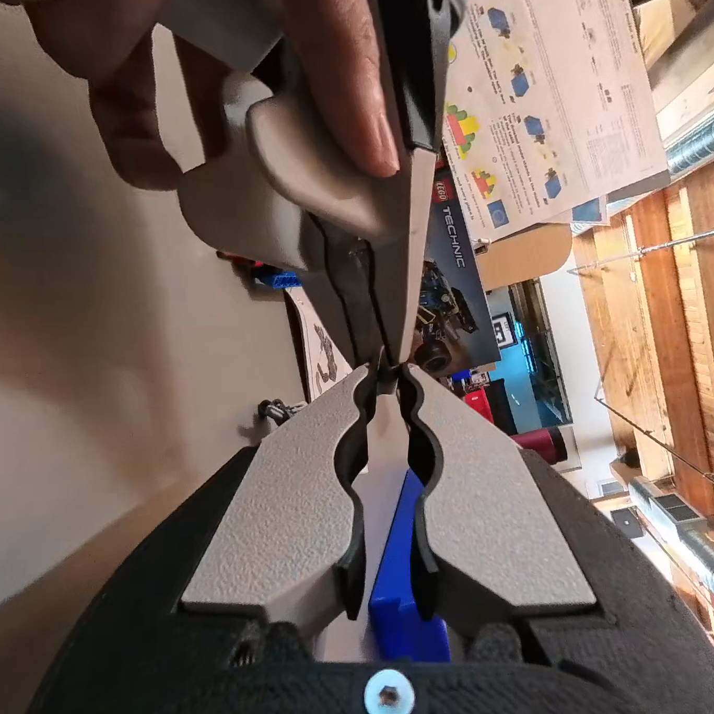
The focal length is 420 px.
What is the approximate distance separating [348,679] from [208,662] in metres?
0.020

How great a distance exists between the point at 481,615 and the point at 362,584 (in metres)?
0.030

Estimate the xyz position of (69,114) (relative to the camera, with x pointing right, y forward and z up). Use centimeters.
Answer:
(-9.9, 16.6, 8.2)

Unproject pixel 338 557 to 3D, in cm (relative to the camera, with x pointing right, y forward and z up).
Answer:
(-0.3, 6.7, -3.4)

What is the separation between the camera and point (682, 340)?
15.594ft

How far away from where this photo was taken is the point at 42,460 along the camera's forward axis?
4.37 inches

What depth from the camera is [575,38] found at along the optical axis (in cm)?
60.9

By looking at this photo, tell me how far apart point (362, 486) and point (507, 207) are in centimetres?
42.2

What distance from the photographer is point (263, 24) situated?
4.96 inches

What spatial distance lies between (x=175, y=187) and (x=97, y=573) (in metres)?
0.121

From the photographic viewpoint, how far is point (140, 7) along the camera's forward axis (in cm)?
10.6

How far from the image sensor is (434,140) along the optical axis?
13.2 cm

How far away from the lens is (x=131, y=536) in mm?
126

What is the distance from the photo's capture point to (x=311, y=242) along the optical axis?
0.153 meters

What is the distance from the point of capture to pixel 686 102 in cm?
324.7

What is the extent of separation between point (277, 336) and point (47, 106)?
14.5 centimetres

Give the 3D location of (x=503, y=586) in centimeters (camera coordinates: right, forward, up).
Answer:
(2.3, 6.0, -3.6)
